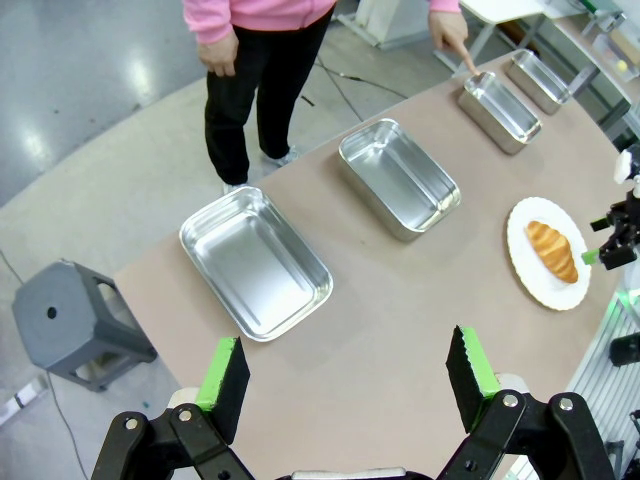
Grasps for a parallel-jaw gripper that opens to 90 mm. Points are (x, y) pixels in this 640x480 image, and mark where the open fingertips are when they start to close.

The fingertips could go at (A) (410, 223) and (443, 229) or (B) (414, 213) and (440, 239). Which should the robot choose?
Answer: B

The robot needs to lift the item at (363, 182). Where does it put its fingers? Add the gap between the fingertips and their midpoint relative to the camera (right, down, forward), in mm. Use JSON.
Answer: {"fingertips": [[416, 214], [442, 234]], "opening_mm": 51, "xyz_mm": [171, -32, 549]}

